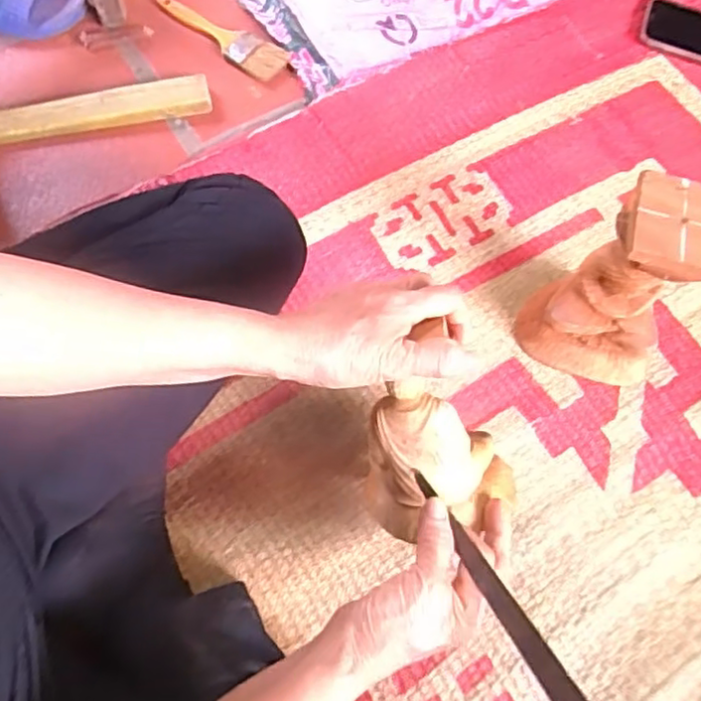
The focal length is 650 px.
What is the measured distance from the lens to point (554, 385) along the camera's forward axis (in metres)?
0.602

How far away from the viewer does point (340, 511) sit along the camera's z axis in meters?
0.551

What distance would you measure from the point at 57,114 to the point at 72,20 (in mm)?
163

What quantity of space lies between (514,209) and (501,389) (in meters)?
0.193

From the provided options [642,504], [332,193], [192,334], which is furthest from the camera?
[332,193]

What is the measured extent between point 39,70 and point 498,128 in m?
0.510

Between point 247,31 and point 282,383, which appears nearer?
point 282,383

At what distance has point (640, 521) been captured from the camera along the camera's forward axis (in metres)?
0.566

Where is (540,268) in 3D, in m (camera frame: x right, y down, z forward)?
(0.189, -0.082, 0.650)

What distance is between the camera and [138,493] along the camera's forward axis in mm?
495

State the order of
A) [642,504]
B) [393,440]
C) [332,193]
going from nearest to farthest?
[393,440], [642,504], [332,193]

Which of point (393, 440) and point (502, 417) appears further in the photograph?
point (502, 417)

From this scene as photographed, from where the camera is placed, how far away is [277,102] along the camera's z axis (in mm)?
703

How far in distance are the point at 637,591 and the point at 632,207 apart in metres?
0.307

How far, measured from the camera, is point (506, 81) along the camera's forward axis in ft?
2.336

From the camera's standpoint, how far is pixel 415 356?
0.392 m

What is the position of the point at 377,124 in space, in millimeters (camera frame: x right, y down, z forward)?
(29, -243, 687)

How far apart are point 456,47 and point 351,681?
2.108ft

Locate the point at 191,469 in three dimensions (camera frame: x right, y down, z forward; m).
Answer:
(-0.136, 0.100, 0.559)

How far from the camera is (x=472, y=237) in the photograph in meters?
0.652

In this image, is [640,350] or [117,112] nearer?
[640,350]

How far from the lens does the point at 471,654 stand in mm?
524

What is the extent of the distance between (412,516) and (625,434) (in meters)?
0.230
